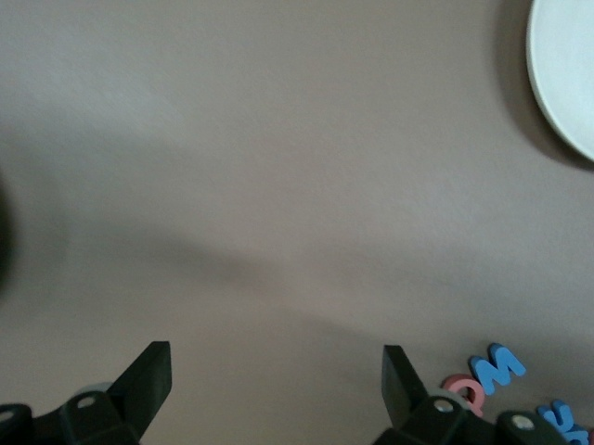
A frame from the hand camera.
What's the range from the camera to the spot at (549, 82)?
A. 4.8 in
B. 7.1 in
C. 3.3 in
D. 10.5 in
D.
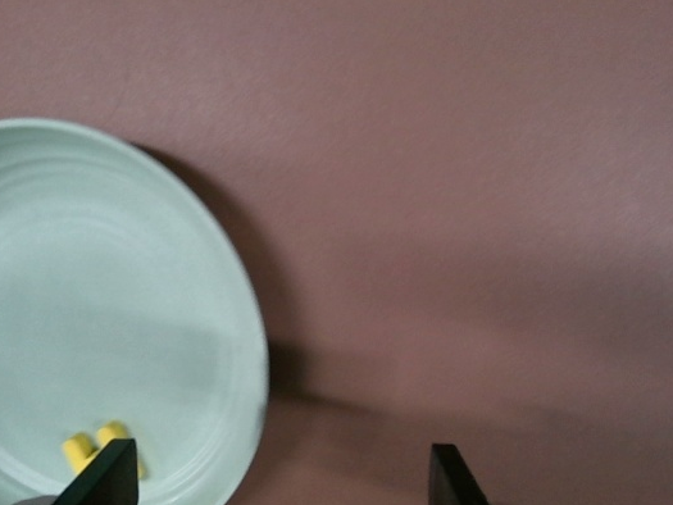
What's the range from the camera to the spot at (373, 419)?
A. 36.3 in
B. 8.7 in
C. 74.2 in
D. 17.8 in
B.
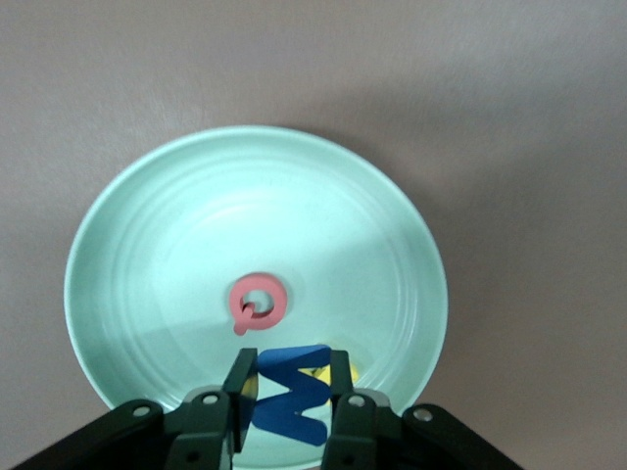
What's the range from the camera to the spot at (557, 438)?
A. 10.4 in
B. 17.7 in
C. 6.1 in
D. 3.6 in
A.
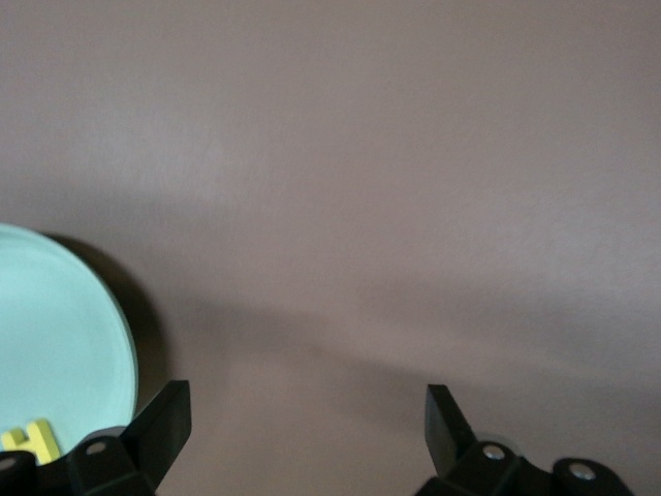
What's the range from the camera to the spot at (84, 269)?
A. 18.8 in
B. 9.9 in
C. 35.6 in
B.
